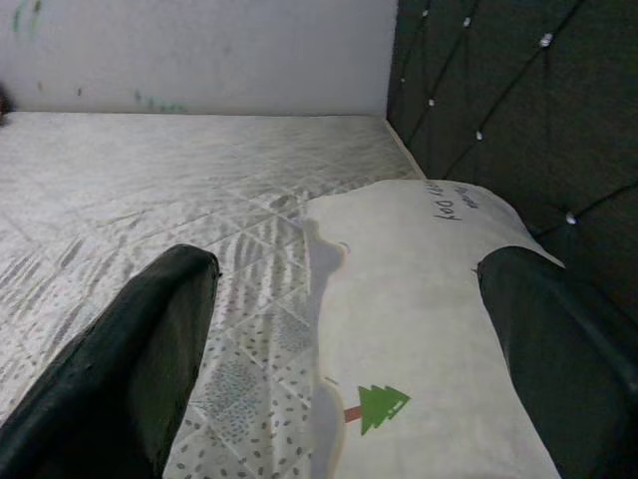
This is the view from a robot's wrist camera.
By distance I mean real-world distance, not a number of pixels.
The vector from the spot at pixel <368, 201> to the spot at pixel <137, 279> has a length of 53.4 centimeters.
Checking the spot at pixel <322, 185> against the spot at pixel <304, 347>, the one with less depth is the spot at pixel <304, 347>.
The pillow @ <419, 289> has a depth from the camera of 40.9 centimeters.
The spot at pixel <316, 248> is at a depth of 58.3 centimeters.
